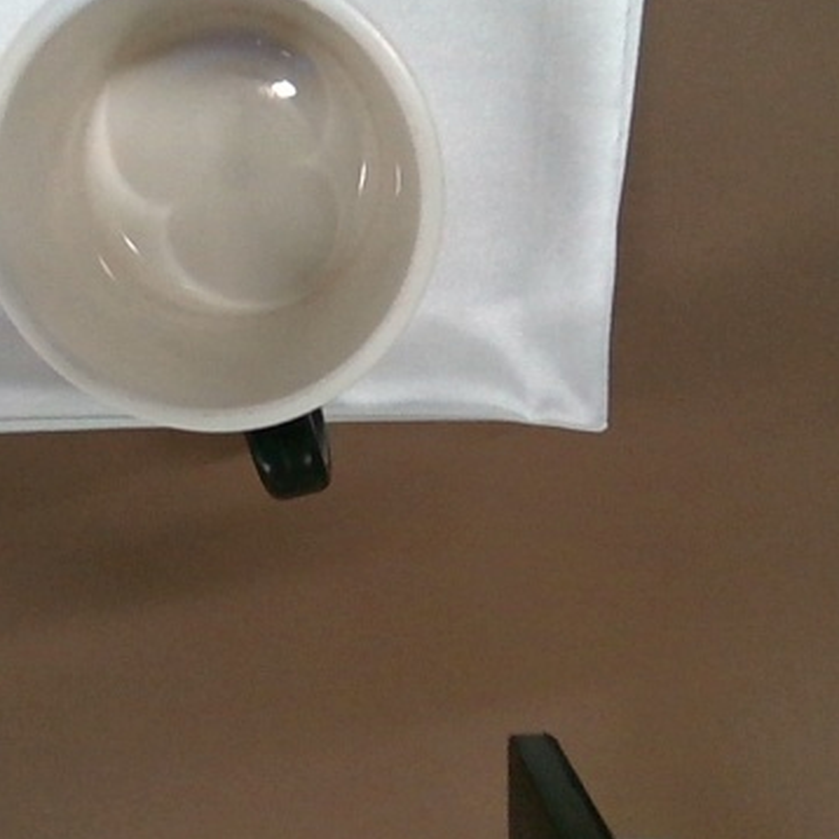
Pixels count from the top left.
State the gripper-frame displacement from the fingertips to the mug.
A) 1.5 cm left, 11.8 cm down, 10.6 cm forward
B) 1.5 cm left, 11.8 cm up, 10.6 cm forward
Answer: B) 1.5 cm left, 11.8 cm up, 10.6 cm forward
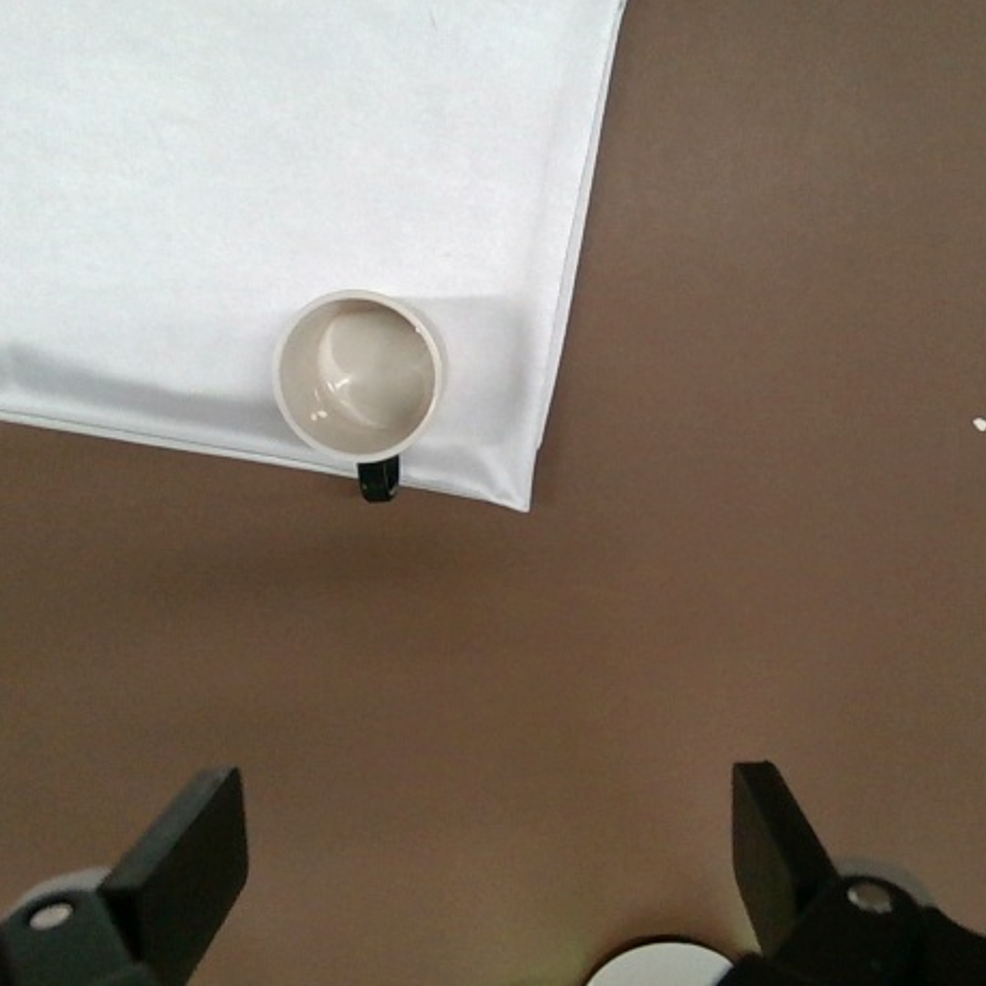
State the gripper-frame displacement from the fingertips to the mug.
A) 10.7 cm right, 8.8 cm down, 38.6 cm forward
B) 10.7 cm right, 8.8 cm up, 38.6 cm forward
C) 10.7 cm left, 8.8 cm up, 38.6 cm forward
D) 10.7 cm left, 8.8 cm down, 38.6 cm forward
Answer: C) 10.7 cm left, 8.8 cm up, 38.6 cm forward
